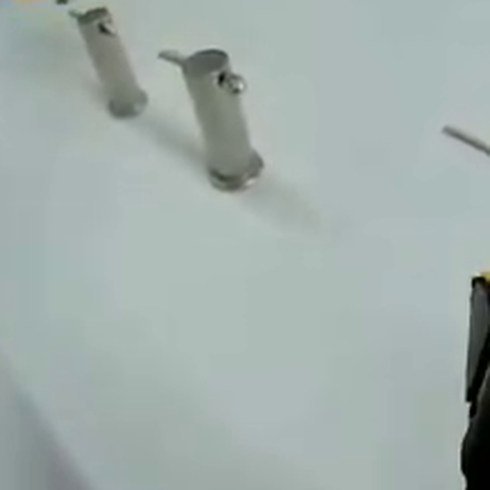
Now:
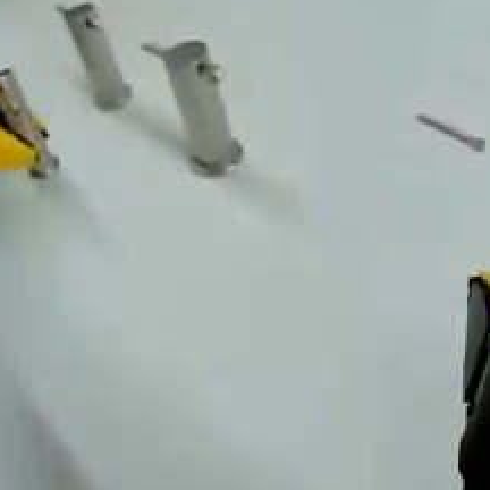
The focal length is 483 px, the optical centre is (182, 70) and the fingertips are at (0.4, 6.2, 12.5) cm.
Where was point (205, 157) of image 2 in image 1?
[224, 170]
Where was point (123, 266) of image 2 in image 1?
[136, 281]
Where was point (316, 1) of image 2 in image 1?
[336, 5]
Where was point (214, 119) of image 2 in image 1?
[234, 131]
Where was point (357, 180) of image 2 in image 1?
[379, 193]
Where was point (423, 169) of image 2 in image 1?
[443, 181]
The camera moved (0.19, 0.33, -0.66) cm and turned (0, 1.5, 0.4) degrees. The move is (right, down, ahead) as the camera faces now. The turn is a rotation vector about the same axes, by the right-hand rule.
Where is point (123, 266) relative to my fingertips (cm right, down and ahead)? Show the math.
Same point in image 1: (136, 281)
Lens distortion: too large to triangulate
Depth by eye ≈ 19.6 cm
Right of the camera ≈ -2.5 cm
Down from the camera ≈ 8.5 cm
Offset = (right, down, depth) - fingertips = (-2.5, 8.5, 19.6) - (0.4, 6.2, 12.5) = (-2.9, 2.3, 7.1) cm
If I closed now, would that point be between the fingertips? no
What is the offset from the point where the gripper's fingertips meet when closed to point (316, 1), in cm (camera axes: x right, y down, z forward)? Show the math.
Same point in image 1: (336, 5)
Lens distortion: small
Corrected for the turn = (336, 5) rotated by (0, -1.5, -0.4) degrees = (322, 4)
Shift in x = 322 - 316 = 6 px, too small to triangulate
Depth by eye ≈ 34.3 cm
Right of the camera ≈ 9.9 cm
Down from the camera ≈ -5.1 cm
Offset = (right, down, depth) - fingertips = (9.9, -5.1, 34.3) - (0.4, 6.2, 12.5) = (9.5, -11.3, 21.8) cm
If I closed now, would that point be between the fingertips? no
